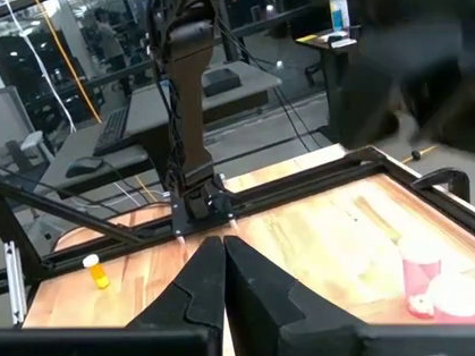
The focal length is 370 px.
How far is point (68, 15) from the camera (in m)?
3.349
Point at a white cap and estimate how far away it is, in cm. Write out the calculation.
Location: (458, 294)
Endpoints: (452, 315), (462, 274)
Apparent size = sqrt((462 - 452)^2 + (315 - 274)^2) = 42 px
Real size: about 2.4 cm
Depth = focal length * real size / apparent size = 370 * 2.4 / 42 = 21.1 cm
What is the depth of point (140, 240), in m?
0.737
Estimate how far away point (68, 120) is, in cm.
356.3
